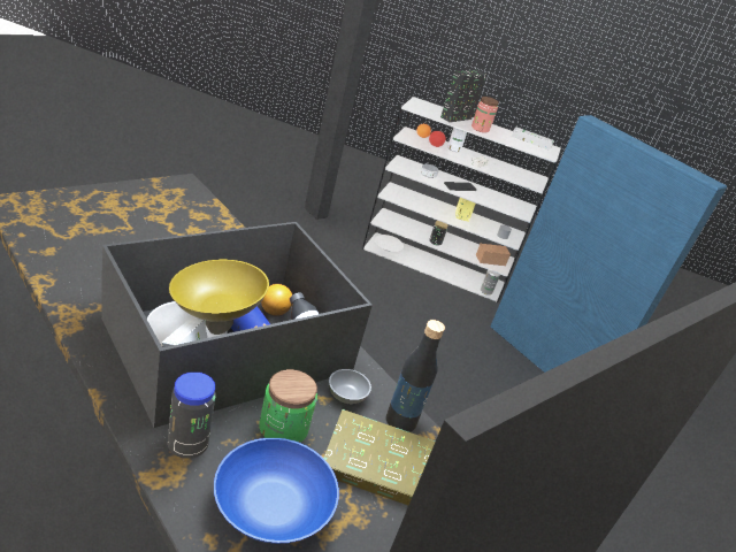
How much larger is the depth of the point at (81, 247) than that of the book near (377, 457)?
A: 6.6 inches B: 12.9 inches
Answer: B
If I'm looking through this camera, how far away is the bottle near (415, 381)?
A: 45.3 inches B: 14.2 inches C: 25.4 inches
Answer: A
i need the depth for the bowl near (219, 289)
A: 25.3 inches B: 48.8 inches C: 13.1 inches
Answer: B
Let me check the distance from the book near (377, 457) to the bowl near (219, 289).
A: 16.7 inches B: 7.7 inches
Answer: A
Looking at this photo, is the point at (220, 211) or the point at (605, 276) farther from where the picture was taken?
A: the point at (220, 211) B: the point at (605, 276)
Answer: B
please estimate depth for the point at (87, 480)
A: 164.8 inches B: 241.1 inches C: 112.6 inches D: 77.0 inches
Answer: D
how far away is the point at (666, 337) from the camera in this shot
A: 36.6 inches B: 22.6 inches
Answer: B
